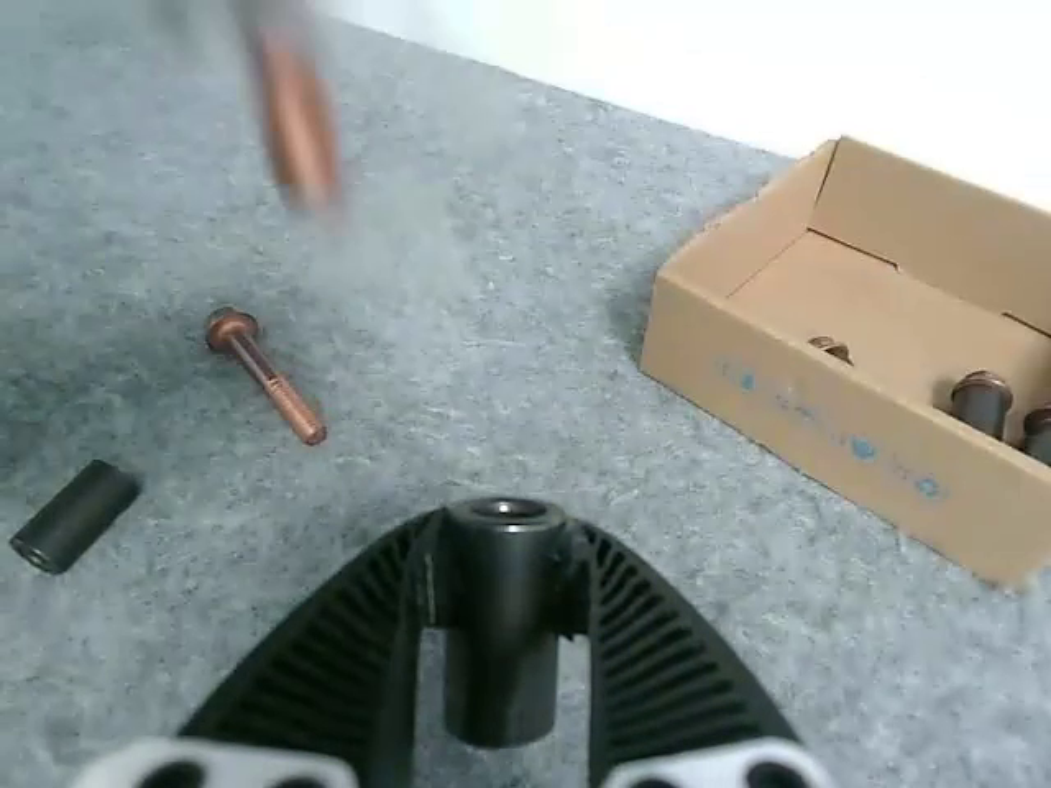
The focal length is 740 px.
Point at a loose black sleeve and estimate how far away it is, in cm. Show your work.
Position in the image: (74, 514)
Endpoints: (57, 494), (99, 536)
Apparent size = √((99 − 57)² + (536 − 494)²) = 59 px
Physical size ≈ 1.9 cm
Depth = focal length × physical size / apparent size = 740 × 1.9 / 59 = 23.8 cm
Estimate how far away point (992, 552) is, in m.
0.237
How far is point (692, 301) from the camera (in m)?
0.265
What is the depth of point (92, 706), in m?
0.202
